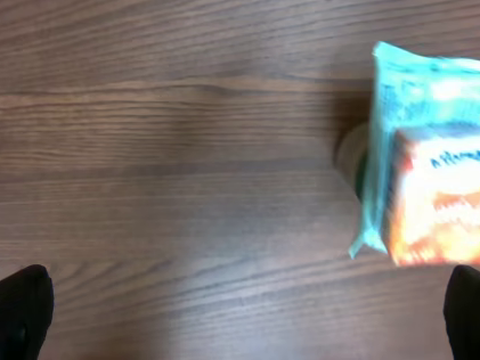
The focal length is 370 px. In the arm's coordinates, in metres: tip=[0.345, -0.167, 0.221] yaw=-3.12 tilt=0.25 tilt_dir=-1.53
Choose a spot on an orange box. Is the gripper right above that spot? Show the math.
Orange box: at (450, 168)
Spot straight below the gripper: (243, 141)
Error right in the picture ≈ 0.106 m
Error up in the picture ≈ 0.010 m (as if seen from straight overhead; perspective puts the point's pixel below the landing spot)
Picture right, in the arm's axes = (cos(yaw), sin(yaw)) = (cos(-3.12), sin(-3.12)) = (-1.000, -0.022)
Picture up, in the arm's axes = (-sin(yaw), cos(yaw)) = (0.022, -1.000)
Move = error right × picture right + error up × picture up = 0.106 × (-1.000, -0.022) + 0.010 × (0.022, -1.000) = (-0.106, -0.012) m
Goal = tip + move = (0.345, -0.167) + (-0.106, -0.012) = (0.239, -0.179) m
Distance to move = √((-0.106)² + (-0.012)²) = 0.107 m
Lined up (within 0.02 m)? 0.107 ≥ 0.02, so no
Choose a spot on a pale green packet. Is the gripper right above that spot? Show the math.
Pale green packet: at (432, 91)
Spot straight below the gripper: (243, 141)
Error right in the picture ≈ 0.103 m
Error up in the picture ≈ 0.048 m
Picture right, in the arm's axes = (cos(yaw), sin(yaw)) = (cos(-3.12), sin(-3.12)) = (-1.000, -0.022)
Picture up, in the arm's axes = (-sin(yaw), cos(yaw)) = (0.022, -1.000)
Move = error right × picture right + error up × picture up = 0.103 × (-1.000, -0.022) + 0.048 × (0.022, -1.000) = (-0.102, -0.050) m
Goal = tip + move = (0.345, -0.167) + (-0.102, -0.050) = (0.243, -0.217) m
Distance to move = √((-0.102)² + (-0.050)²) = 0.114 m
Lined up (within 0.02 m)? 0.114 ≥ 0.02, so no
